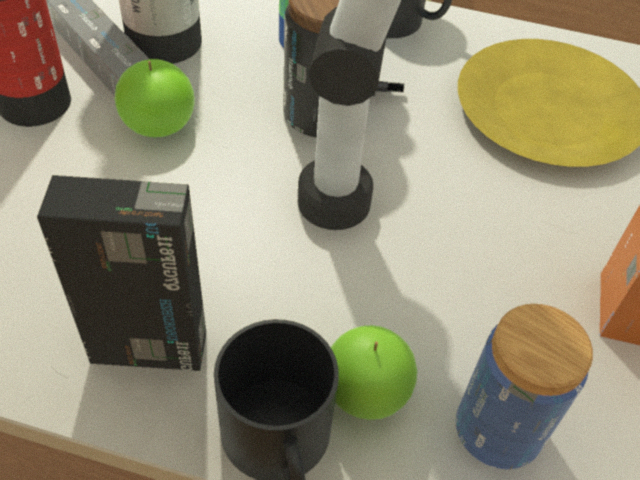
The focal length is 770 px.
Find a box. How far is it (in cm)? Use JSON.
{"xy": [95, 39], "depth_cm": 83.8}
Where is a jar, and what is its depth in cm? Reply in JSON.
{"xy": [523, 385], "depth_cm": 49.9}
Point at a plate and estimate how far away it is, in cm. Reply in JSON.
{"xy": [552, 102], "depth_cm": 86.3}
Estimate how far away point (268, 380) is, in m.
0.62
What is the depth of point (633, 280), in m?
0.61
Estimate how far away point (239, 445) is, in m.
0.54
